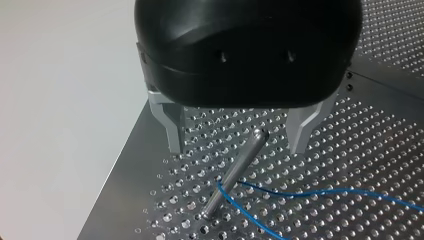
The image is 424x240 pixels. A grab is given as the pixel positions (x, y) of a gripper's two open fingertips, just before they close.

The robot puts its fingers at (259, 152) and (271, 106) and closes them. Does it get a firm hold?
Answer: No

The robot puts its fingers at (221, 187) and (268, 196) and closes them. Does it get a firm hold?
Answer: No

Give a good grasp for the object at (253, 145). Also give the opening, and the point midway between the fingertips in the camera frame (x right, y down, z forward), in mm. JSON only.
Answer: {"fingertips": [[224, 160], [267, 171]], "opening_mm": 33, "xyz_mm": [22, 26, 220]}

